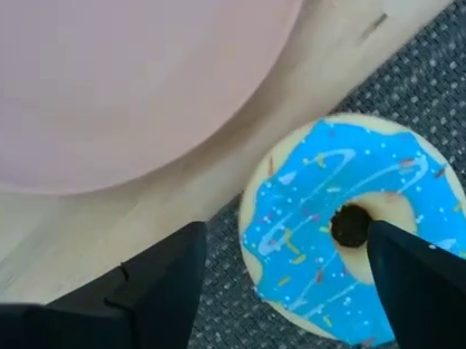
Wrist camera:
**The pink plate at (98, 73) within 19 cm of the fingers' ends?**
yes

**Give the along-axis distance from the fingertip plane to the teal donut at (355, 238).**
1.4 cm

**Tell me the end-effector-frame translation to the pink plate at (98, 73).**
left: 7.6 cm, then up: 4.5 cm, then forward: 5.8 cm

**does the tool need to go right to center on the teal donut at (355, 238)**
yes

